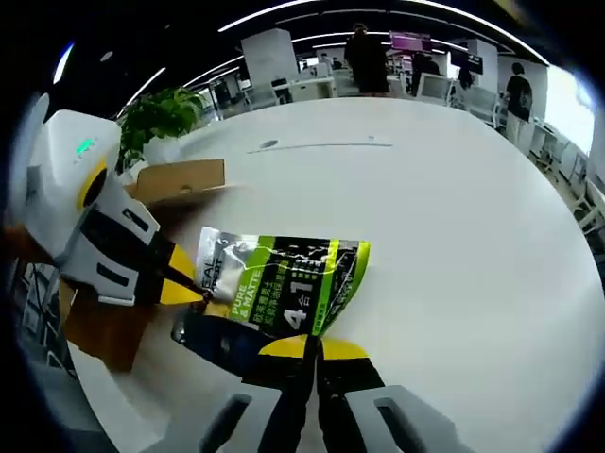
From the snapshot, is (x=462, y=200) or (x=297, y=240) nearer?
(x=297, y=240)

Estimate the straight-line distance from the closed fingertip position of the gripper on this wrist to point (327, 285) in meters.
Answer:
0.03

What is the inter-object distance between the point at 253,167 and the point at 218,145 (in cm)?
29.1

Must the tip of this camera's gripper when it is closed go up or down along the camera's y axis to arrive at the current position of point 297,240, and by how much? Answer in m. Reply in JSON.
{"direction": "up", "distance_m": 0.057}

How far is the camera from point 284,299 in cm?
13.8

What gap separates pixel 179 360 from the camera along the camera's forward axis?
12.3cm

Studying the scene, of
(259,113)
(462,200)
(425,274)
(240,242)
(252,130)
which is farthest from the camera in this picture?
(259,113)

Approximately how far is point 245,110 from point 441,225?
16.160ft

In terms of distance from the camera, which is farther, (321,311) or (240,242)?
(240,242)

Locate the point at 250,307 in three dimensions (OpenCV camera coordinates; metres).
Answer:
(-0.047, 0.049, 0.142)

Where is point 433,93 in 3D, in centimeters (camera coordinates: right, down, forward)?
(135.4, -165.8, 144.4)

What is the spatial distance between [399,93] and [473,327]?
302.0 cm

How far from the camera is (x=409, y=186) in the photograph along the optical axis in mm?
220

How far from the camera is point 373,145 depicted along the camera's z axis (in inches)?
12.25

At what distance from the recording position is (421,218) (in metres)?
0.18

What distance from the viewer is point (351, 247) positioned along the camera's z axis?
0.461 feet

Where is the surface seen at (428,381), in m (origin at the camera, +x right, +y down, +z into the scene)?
(0.076, 0.091, 0.090)

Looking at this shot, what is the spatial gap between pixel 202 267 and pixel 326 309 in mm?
119

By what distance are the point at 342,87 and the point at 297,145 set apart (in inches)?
110.73

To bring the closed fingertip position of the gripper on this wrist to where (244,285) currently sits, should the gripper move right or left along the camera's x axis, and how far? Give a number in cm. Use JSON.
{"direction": "left", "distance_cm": 6.5}

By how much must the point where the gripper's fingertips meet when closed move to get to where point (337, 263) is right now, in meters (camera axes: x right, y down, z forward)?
(0.006, -0.040, 0.011)

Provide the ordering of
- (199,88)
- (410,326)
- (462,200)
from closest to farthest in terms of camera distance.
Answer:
(410,326), (462,200), (199,88)

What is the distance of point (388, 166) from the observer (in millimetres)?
256

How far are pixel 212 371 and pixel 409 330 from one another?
14.9 centimetres

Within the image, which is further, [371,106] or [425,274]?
[371,106]

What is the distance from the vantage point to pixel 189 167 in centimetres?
19.7

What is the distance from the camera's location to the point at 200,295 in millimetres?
154
